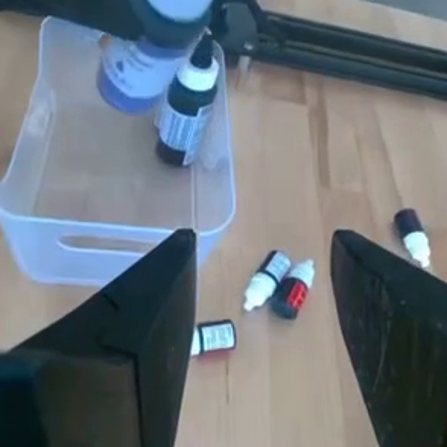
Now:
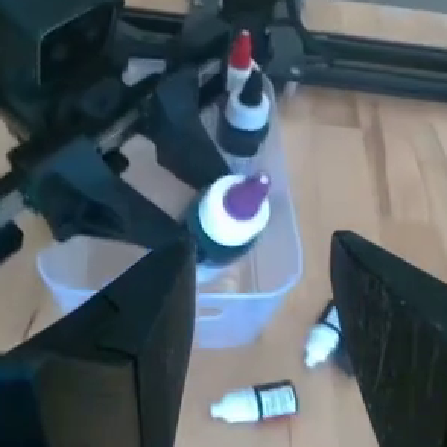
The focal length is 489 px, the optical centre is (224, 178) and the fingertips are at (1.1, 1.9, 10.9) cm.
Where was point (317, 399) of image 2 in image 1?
[253, 339]
